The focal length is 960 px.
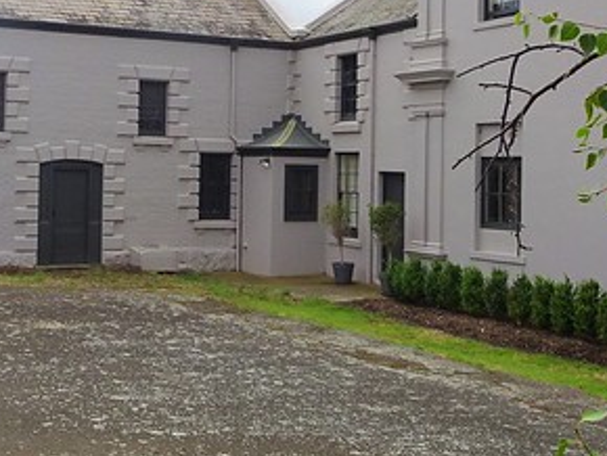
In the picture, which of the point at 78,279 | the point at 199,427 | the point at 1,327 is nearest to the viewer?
the point at 199,427

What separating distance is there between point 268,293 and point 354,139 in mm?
4454

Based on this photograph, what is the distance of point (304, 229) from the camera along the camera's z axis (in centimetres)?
2349

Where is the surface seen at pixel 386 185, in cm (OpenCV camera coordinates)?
(179, -97, 2134)

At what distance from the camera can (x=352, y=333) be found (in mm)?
15575

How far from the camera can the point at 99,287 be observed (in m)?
19.9

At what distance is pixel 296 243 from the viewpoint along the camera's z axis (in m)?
23.4

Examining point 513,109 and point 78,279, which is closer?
point 513,109

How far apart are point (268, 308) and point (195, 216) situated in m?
6.44

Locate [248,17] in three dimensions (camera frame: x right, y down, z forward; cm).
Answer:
(-148, -565, 2530)

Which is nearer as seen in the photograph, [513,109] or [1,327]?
[1,327]

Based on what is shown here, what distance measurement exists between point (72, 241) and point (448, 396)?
1358 cm

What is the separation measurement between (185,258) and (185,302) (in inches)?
217

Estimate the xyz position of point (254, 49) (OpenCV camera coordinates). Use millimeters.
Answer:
(-1275, -4646, 24521)

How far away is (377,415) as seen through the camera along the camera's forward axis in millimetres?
9956

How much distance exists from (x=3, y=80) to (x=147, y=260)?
5561 mm

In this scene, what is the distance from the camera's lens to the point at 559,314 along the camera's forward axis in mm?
15385

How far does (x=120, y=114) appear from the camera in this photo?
22.9 metres

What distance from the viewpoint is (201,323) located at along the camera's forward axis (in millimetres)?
15768

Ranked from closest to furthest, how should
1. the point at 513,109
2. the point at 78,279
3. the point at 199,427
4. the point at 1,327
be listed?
the point at 199,427 < the point at 1,327 < the point at 513,109 < the point at 78,279

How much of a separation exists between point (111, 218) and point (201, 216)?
7.89ft

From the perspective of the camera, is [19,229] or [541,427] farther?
[19,229]

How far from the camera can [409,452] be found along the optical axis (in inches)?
337
